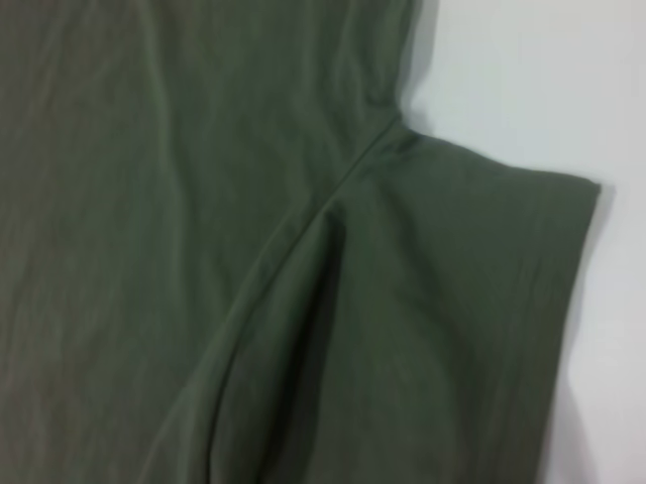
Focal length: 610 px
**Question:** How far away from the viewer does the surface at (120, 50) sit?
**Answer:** About 40.2 centimeters from the camera.

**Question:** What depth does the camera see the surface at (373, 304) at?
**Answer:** 26.7 centimeters from the camera.

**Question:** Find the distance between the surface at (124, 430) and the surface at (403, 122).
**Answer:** Roughly 19.8 centimeters.

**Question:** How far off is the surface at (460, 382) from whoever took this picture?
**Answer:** About 24.4 centimeters from the camera.

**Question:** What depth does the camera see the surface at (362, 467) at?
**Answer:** The surface at (362, 467) sits about 24.9 centimeters away.

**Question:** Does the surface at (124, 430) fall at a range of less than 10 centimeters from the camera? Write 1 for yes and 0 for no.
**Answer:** 0

